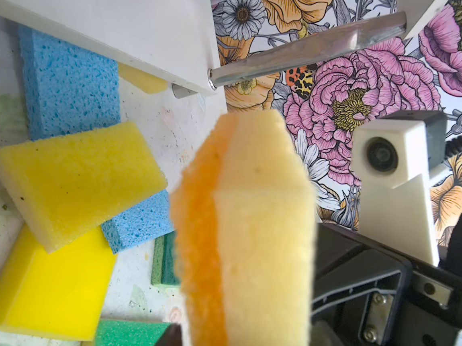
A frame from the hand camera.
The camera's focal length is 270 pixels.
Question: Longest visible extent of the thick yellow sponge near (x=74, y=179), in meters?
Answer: Approximately 0.115 m.

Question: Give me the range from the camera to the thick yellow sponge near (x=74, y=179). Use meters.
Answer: Approximately 0.199 m.

